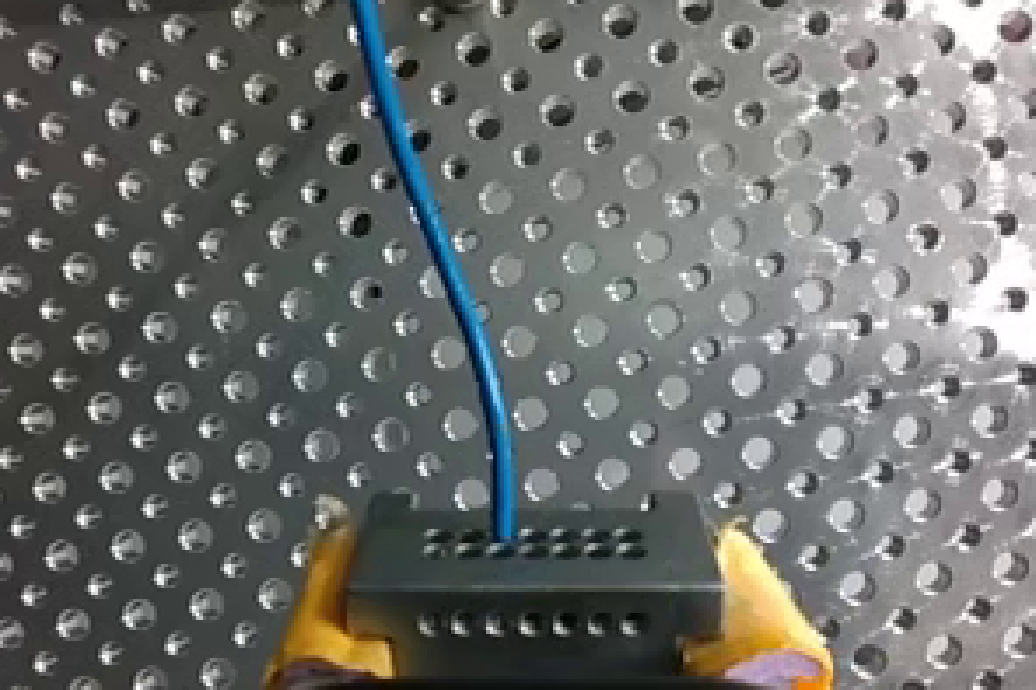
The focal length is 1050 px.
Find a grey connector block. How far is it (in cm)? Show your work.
Pixel: (575, 600)
Edge pixels: (348, 586), (719, 586)
Apparent size = 719 − 348 = 371 px
Real size ≈ 4.1 cm
Distance from the camera = focal length × real size / apparent size = 1050 × 4.1 / 371 = 11.6 cm
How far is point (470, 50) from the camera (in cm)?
29.1
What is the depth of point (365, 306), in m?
0.30
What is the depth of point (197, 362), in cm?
30.1
